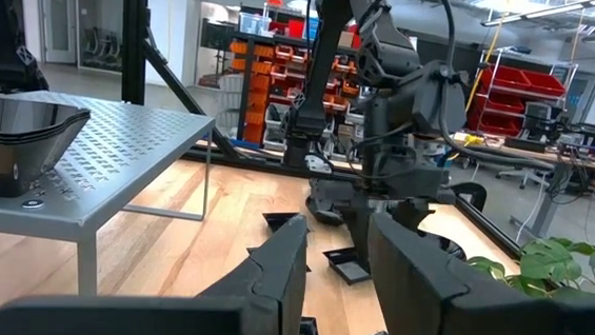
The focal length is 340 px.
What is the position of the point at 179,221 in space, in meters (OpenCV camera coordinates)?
(-0.172, 0.079, 0.499)

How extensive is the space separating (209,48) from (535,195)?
413.9cm

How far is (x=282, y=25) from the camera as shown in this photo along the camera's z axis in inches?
106.86

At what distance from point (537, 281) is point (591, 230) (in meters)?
3.409

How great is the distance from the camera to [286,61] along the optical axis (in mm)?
2302

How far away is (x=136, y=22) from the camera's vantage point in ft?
2.179

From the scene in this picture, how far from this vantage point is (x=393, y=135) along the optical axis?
0.385 meters

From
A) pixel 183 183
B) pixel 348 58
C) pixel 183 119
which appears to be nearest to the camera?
pixel 183 119

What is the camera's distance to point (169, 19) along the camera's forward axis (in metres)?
4.235

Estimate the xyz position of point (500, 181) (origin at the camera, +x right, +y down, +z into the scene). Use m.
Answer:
(2.336, 0.163, 3.858)

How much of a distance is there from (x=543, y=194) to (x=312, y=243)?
2.888m

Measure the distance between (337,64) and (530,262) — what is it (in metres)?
2.044

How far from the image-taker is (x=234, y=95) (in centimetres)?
281.7

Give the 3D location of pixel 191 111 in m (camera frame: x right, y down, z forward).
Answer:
(-0.223, -0.118, 0.718)

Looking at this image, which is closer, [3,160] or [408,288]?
[408,288]

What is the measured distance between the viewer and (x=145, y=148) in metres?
0.301

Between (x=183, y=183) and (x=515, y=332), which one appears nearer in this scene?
(x=515, y=332)

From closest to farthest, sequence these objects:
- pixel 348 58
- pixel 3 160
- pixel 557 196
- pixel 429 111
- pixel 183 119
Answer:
pixel 3 160, pixel 429 111, pixel 183 119, pixel 348 58, pixel 557 196

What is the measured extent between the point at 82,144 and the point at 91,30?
17.362 ft

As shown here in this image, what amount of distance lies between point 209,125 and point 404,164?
24.8 cm

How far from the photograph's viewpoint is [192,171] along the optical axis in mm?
700

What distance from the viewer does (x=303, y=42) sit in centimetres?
220.8

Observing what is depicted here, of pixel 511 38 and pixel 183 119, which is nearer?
pixel 183 119
